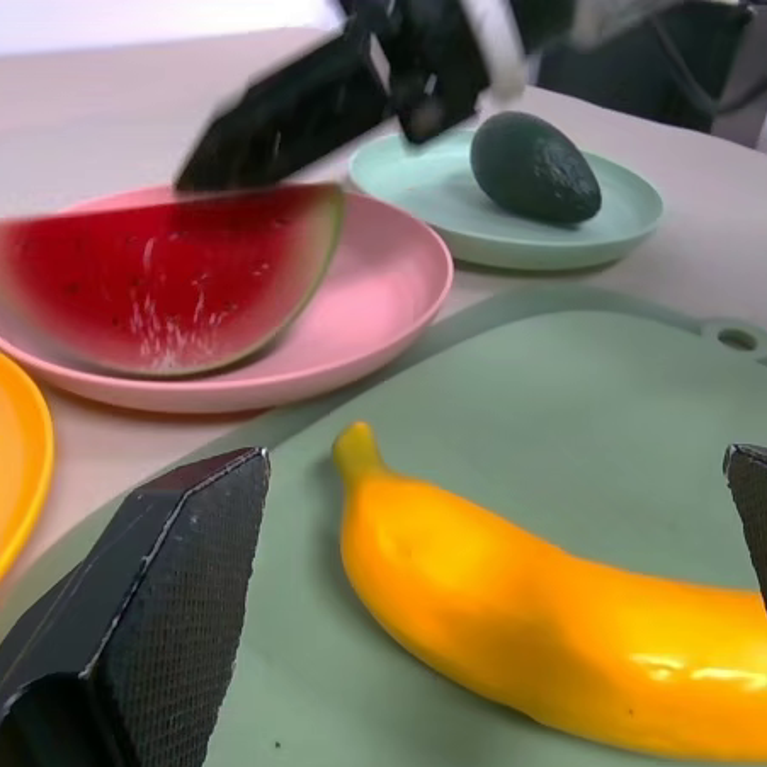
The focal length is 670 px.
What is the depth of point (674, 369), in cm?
29.7
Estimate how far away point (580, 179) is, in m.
0.399
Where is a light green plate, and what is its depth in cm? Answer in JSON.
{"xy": [609, 213], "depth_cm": 42.4}
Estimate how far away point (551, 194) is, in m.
0.398
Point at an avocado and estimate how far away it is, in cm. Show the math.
Position in the image: (536, 165)
Opposite edges: (499, 209), (568, 140)
Size in the image = sqrt((568 - 499)^2 + (209 - 140)^2) = 98 px
True size ≈ 5.7 cm
Depth = focal length * true size / size in the image = 670 * 5.7 / 98 = 39.0 cm
